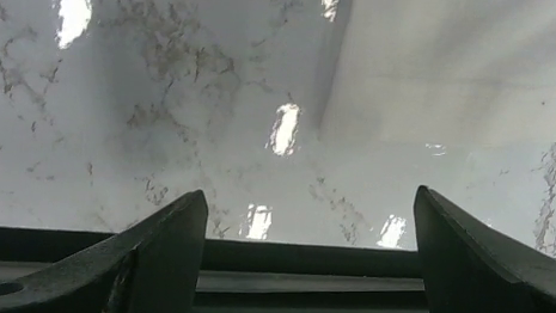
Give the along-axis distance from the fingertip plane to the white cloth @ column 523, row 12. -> 5.8cm.
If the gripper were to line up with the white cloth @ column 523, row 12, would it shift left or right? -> The answer is right.
